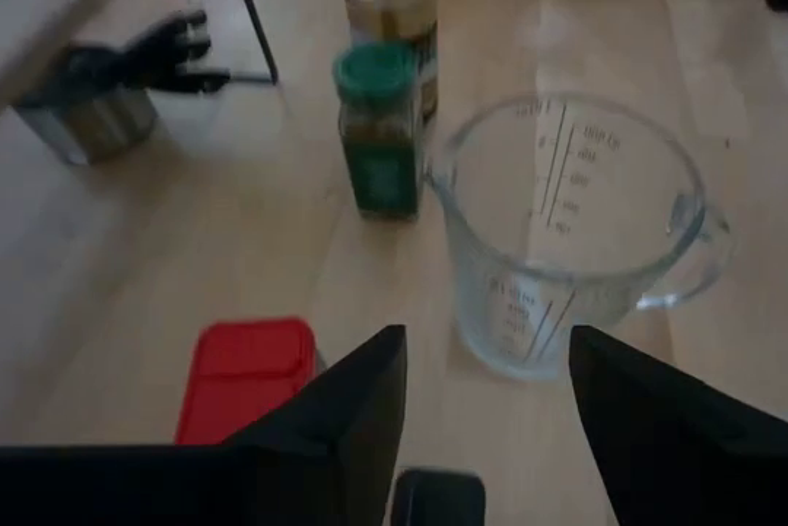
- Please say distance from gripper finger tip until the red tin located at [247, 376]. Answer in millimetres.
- Something like 113 mm.
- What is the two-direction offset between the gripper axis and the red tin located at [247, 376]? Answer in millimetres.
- It's 86 mm left and 45 mm down.
